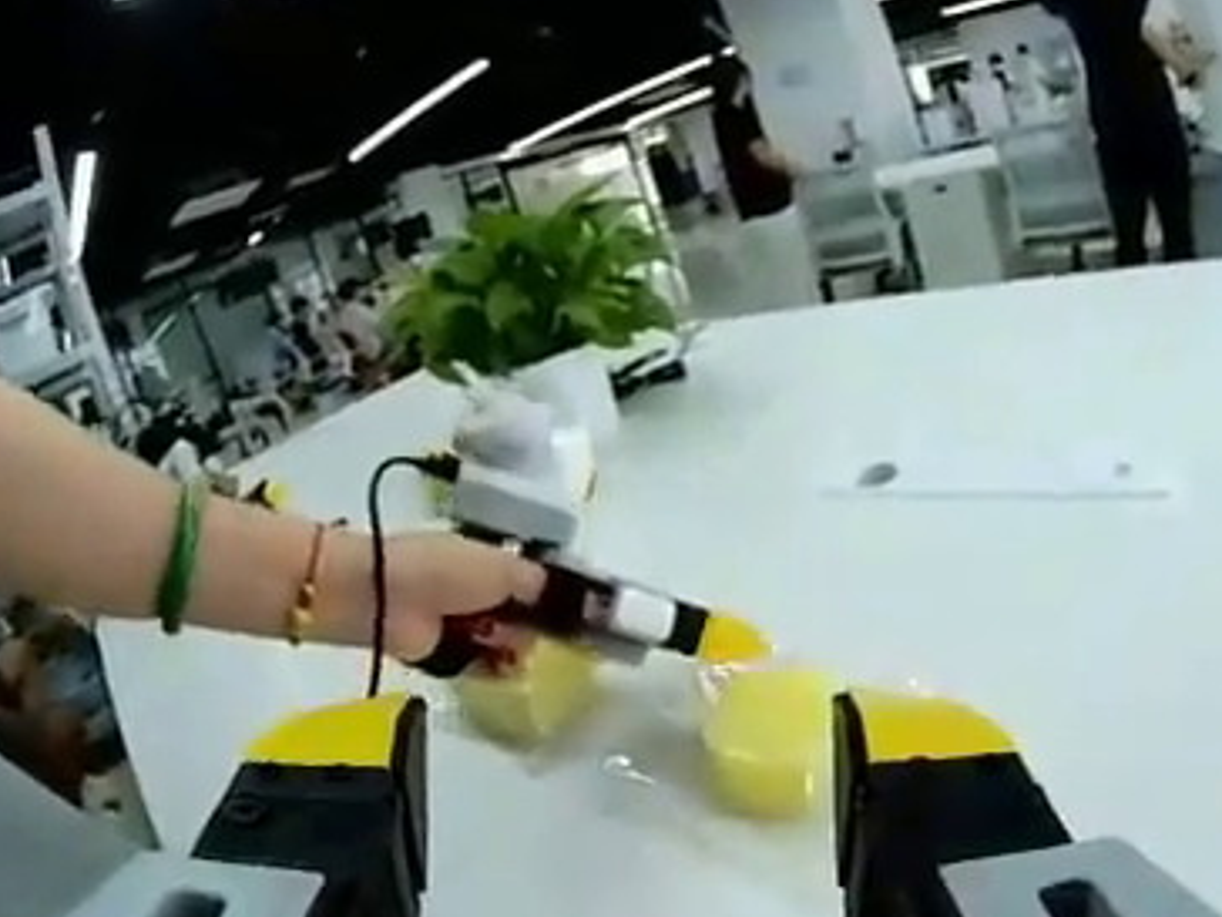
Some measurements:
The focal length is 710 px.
Drawing a vertical divider line midway between the round yellow silicone block at x=770, y=723 and the plant, which side of it is the round yellow silicone block at x=770, y=723 on, left or right?
[A] right
[B] left
A
Would the round yellow silicone block at x=770, y=723 need a longer hook than the plant to pull it in to the camera?
[A] no
[B] yes
A
If x increases rightward in the image, is the image x of the plant minus the image x of the round yellow silicone block at x=770, y=723 negative or positive?
[A] negative
[B] positive
A
Treating the picture as a map oriented with south at the top, which is further south: the round yellow silicone block at x=770, y=723 or the plant?
[A] the round yellow silicone block
[B] the plant
B
Is `depth(the plant) - depth(the round yellow silicone block at x=770, y=723)` positive or negative?
[A] negative
[B] positive
B
